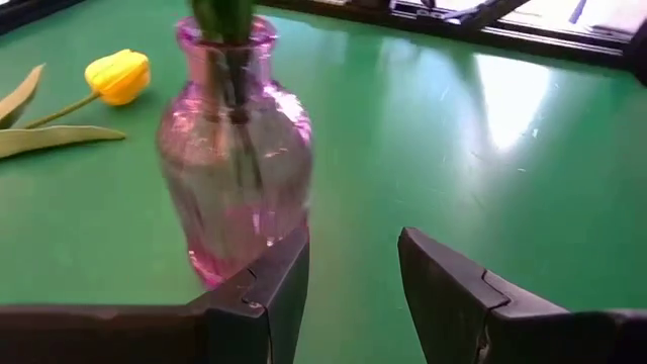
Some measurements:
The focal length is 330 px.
Is the vase located at <235, 131> less than 0.1 metres from where the fingers end? (Y/N)
Y.
left/right + up/down from the gripper axis to the stem located at <79, 104>
Left 0.201 metres, up 0.029 metres.
Please estimate how far the stem located at <79, 104> lies ahead of the gripper tips along its pointing axis.
Approximately 0.159 metres.
